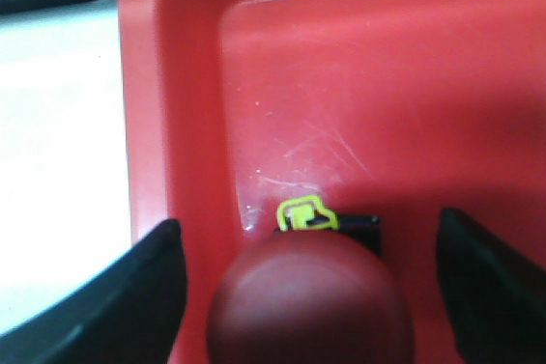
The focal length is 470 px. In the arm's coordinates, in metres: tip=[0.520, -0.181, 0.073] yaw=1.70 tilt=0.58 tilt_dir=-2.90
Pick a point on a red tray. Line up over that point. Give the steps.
Red tray: pixel (398, 60)
Where the gripper would land: (318, 251)
Gap right in the picture ~ 0.026 m
Gap up in the picture ~ 0.064 m
Picture right, in the arm's axes = (cos(yaw), sin(yaw)) = (cos(1.70), sin(1.70)) = (-0.129, 0.992)
Picture up, in the arm's axes = (-sin(yaw), cos(yaw)) = (-0.992, -0.129)
Move = gap right * picture right + gap up * picture up = 0.026 * (-0.129, 0.992) + 0.064 * (-0.992, -0.129) = (-0.067, 0.018) m
Goal = tip + move = (0.520, -0.181) + (-0.067, 0.018) = (0.453, -0.163) m
Distance to move = sqrt((-0.067)**2 + 0.018**2) = 0.069 m
Already lined up (within 0.02 m)? 0.069 >= 0.02, so no
